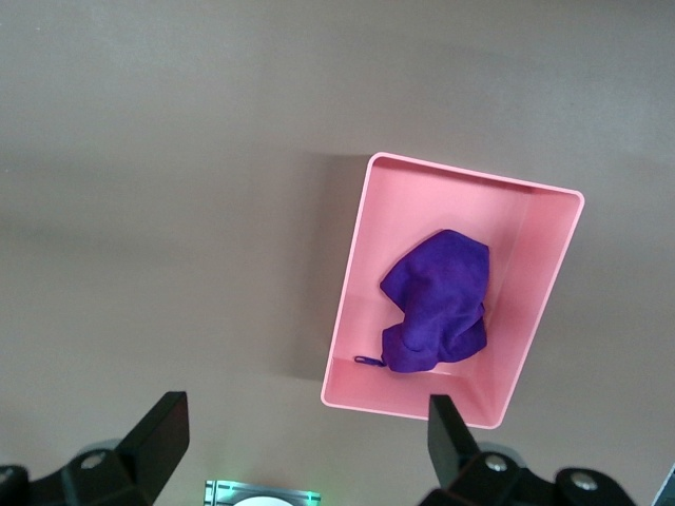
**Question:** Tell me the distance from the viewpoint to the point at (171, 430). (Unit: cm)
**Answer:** about 13.5 cm

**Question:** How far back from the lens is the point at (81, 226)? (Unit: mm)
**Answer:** about 539 mm

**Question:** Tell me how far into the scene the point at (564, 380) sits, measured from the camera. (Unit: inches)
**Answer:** about 24.7 in

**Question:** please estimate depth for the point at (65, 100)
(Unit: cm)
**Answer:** about 49.1 cm

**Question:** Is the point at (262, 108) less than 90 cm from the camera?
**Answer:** yes

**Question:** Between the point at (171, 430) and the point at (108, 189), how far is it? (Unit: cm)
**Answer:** about 48.0 cm

